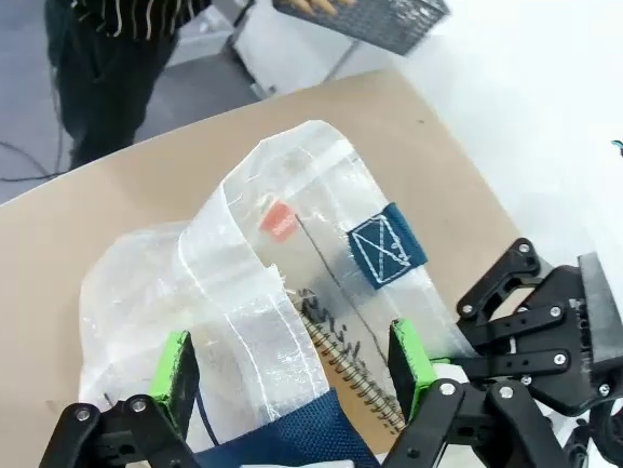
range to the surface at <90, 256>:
0.335 m
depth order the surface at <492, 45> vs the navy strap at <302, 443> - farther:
The surface at <492, 45>
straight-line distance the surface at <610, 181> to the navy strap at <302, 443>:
1.331 m
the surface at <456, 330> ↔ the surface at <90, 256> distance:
0.322 m
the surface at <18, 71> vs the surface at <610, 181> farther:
The surface at <18, 71>
